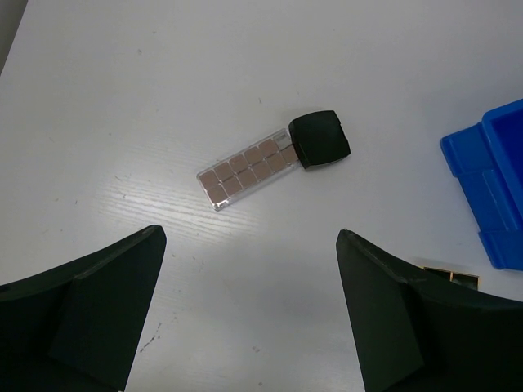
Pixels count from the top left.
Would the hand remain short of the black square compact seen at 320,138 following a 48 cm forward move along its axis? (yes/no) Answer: No.
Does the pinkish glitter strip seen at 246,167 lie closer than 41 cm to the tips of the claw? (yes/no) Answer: Yes.
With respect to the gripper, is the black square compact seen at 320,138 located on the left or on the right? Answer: Right.
